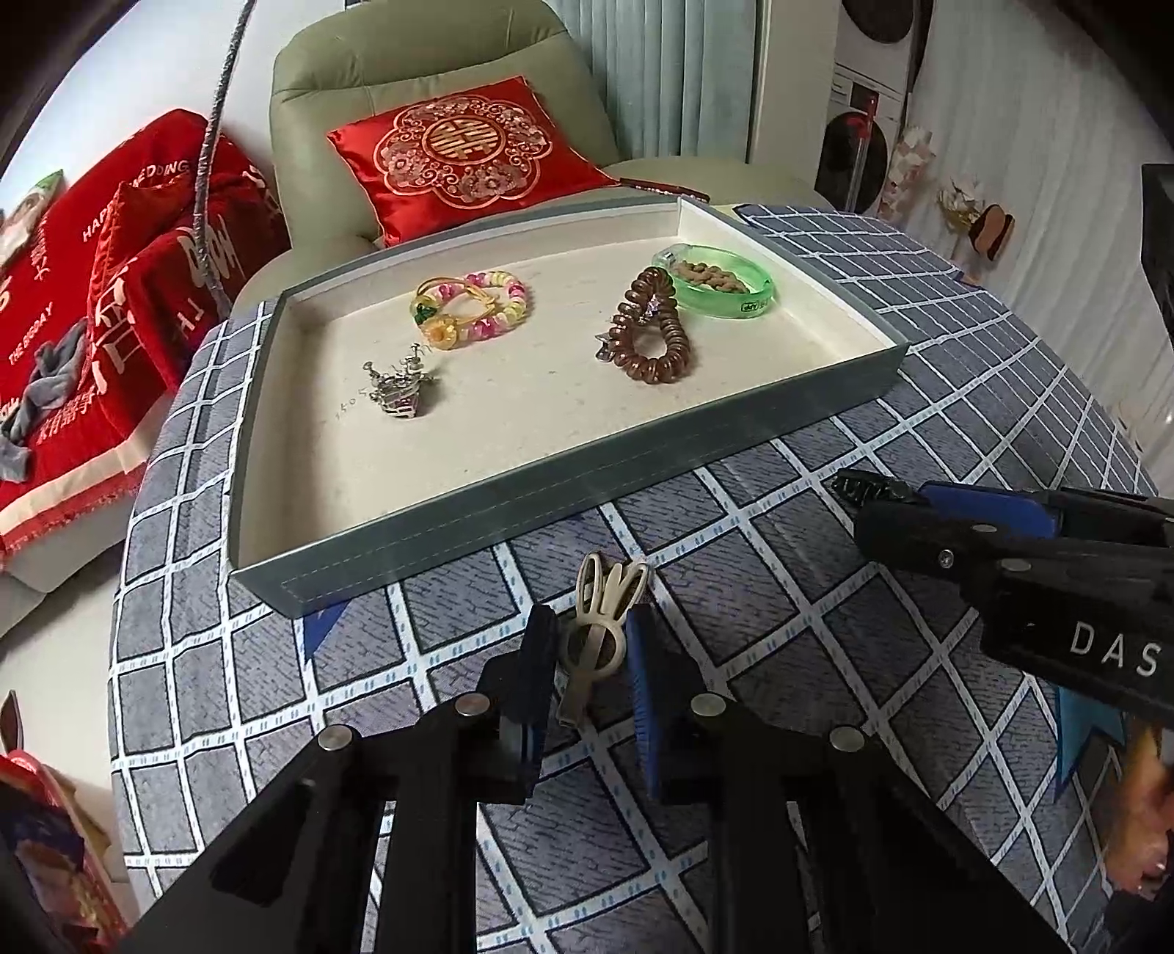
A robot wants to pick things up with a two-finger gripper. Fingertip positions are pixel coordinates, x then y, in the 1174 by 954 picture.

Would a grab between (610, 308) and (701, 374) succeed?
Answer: Yes

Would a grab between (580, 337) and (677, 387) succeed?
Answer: No

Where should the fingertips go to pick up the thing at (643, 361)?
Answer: [[609, 317], [706, 360]]

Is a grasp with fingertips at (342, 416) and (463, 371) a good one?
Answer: Yes

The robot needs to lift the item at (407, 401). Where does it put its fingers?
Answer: [[358, 415], [451, 374]]

